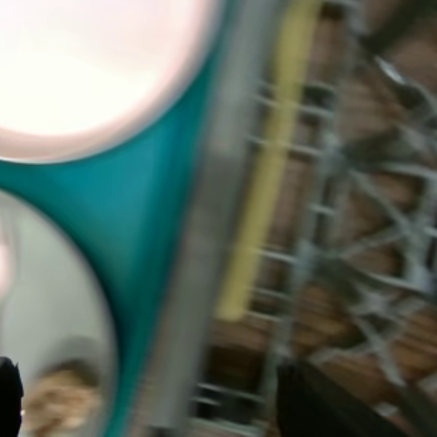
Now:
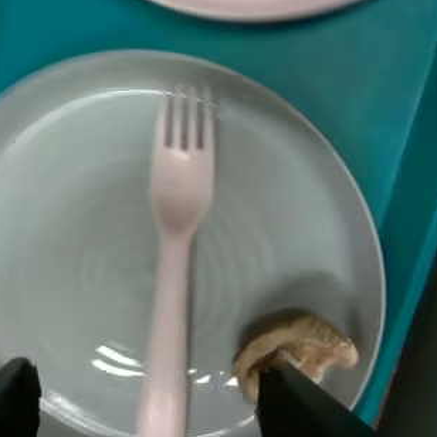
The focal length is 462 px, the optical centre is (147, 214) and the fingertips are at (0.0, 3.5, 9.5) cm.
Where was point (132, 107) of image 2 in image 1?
out of view
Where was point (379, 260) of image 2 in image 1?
[111, 328]
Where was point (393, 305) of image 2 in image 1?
[126, 356]
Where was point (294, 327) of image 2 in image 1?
[55, 377]
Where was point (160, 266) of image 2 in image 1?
out of view
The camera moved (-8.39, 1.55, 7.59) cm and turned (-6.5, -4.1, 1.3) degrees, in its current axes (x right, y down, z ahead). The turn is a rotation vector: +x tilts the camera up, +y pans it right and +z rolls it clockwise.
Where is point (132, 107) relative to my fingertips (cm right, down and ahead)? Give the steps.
Same point in image 1: out of view, so can't triangulate
Depth by eye ≈ 18.6 cm
Right of the camera = (x - centre x) · depth / focal length = (132 - 147) · 18.6 / 462 = -0.6 cm
Down from the camera = (y - centre y) · depth / focal length = (107 - 214) · 18.6 / 462 = -4.3 cm
From the fingertips = (right, down, depth) - fingertips = (-0.6, -4.3, 18.6) - (0.0, 3.5, 9.5) = (-0.6, -7.8, 9.1) cm
Is that point where the fingertips would close? no
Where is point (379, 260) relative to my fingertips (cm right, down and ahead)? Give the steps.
Same point in image 1: (111, 328)
Lens distortion: small
Without the rotation = (111, 328) rotated by (6.5, 4.1, -1.3) degrees = (147, 274)
Disparity in x = 147 - 379 = -232 px
Pixels from centre = 147 - 147 = 0 px
Depth = (focal length · move right - pixels from centre · move ahead) / disparity = (462 · (-8.39) - 0 · 7.59) / (-232) = (-3876.18 - 0) / (-232) = -3876.18 / (-232) = 16.7 cm
Right of the camera = (x - centre x) · depth / focal length = (379 - 147) · 16.7 / 462 = 8.4 cm
Down from the camera = (y - centre y) · depth / focal length = (260 - 214) · 16.7 / 462 = 1.7 cm
From the fingertips = (right, down, depth) - fingertips = (8.4, 1.7, 16.7) - (0.0, 3.5, 9.5) = (8.4, -1.8, 7.2) cm
Is that point where the fingertips would close? no
